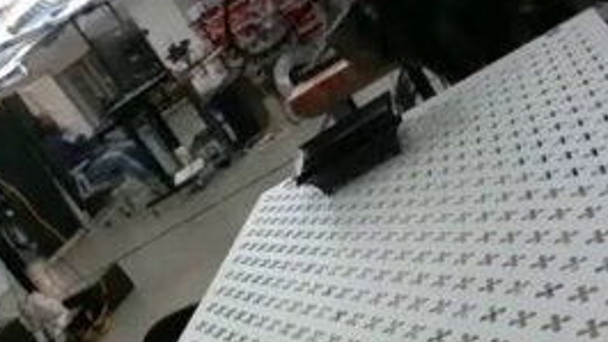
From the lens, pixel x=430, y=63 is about 61.2 centimeters away.
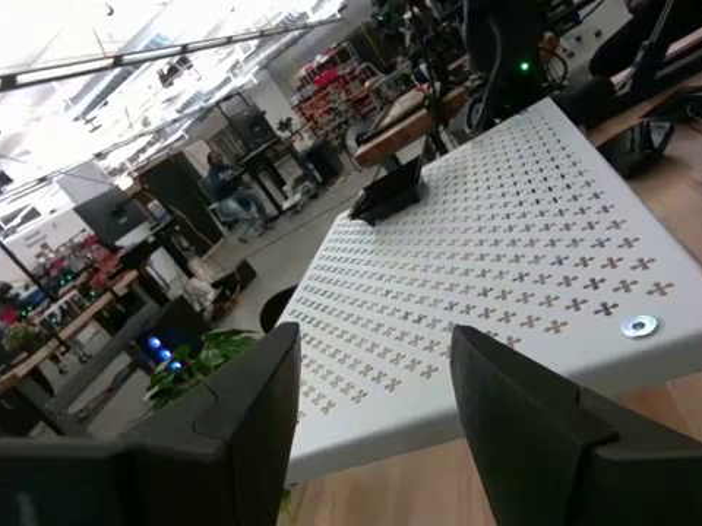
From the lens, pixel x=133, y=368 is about 321.7 centimeters away.
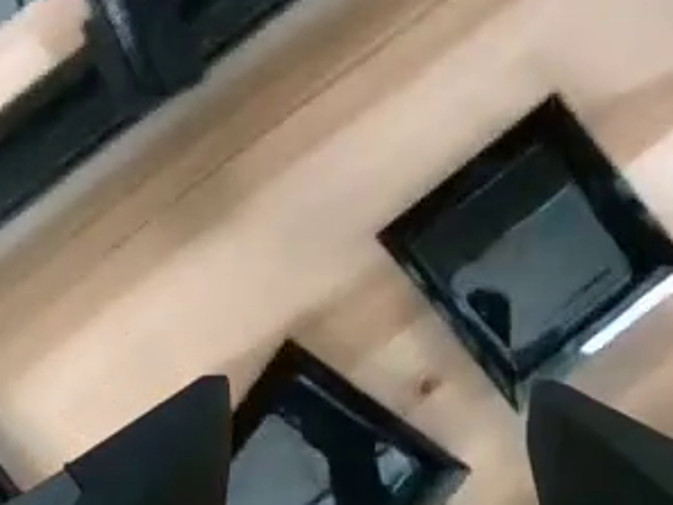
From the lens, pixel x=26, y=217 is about 20.6 centimeters away.
